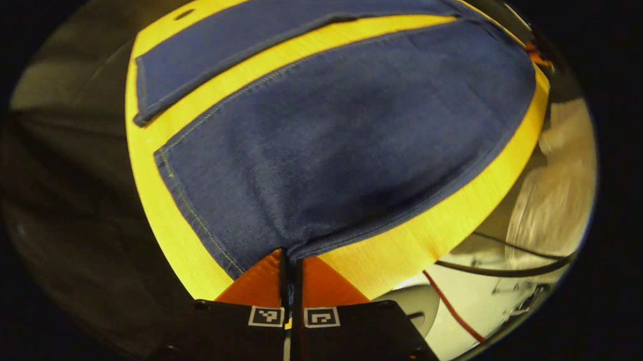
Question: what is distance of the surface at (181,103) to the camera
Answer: 153 mm

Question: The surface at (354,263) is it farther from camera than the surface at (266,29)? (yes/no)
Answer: No

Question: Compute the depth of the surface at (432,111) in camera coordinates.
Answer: 149 mm

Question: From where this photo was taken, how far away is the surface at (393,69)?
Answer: 154 mm

